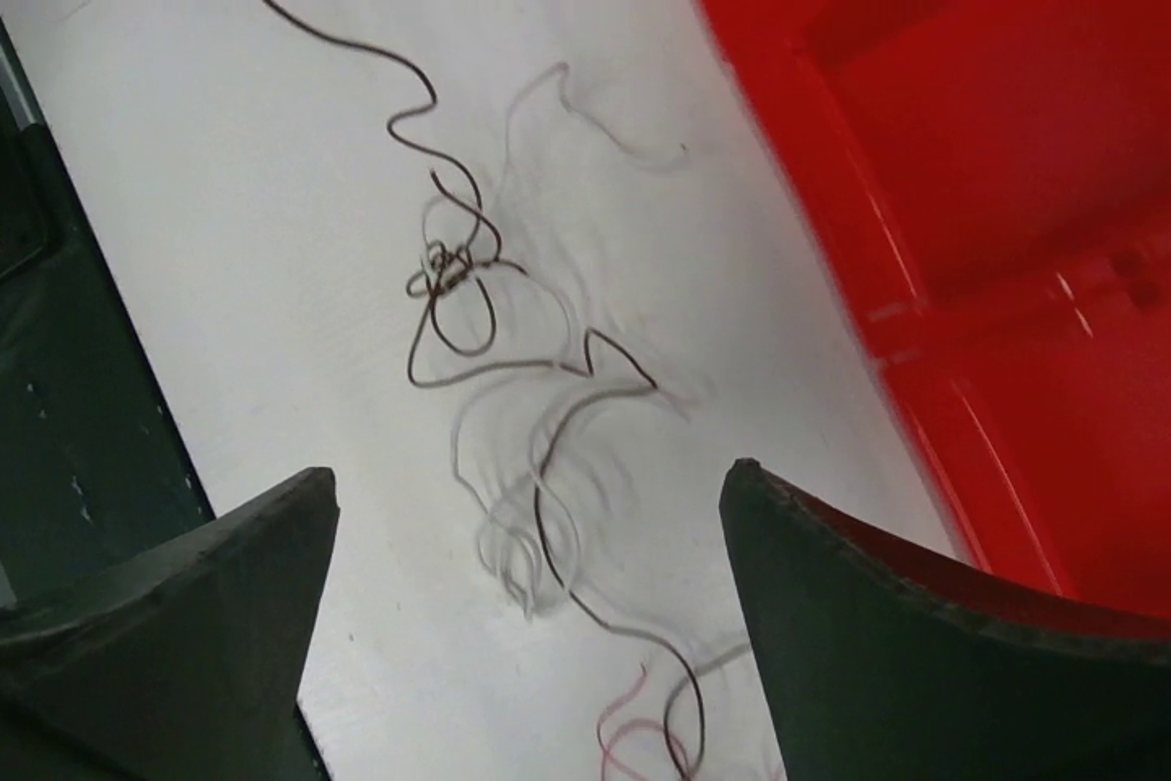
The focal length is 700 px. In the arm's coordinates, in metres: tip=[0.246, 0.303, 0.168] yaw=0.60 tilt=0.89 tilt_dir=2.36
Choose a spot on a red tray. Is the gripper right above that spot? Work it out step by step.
Red tray: pixel (996, 130)
Where the gripper would land: (615, 433)
Error right in the picture ≈ 0.142 m
Error up in the picture ≈ 0.114 m
Picture right, in the arm's axes = (cos(yaw), sin(yaw)) = (cos(0.60), sin(0.60)) = (0.825, 0.565)
Picture up, in the arm's axes = (-sin(yaw), cos(yaw)) = (-0.565, 0.825)
Move = error right * picture right + error up * picture up = 0.142 * (0.825, 0.565) + 0.114 * (-0.565, 0.825) = (0.053, 0.174) m
New position = tip + move = (0.246, 0.303) + (0.053, 0.174) = (0.299, 0.477) m
Distance to move = sqrt(0.053^2 + 0.174^2) = 0.182 m
Lined up (within 0.02 m)? 0.182 >= 0.02, so no
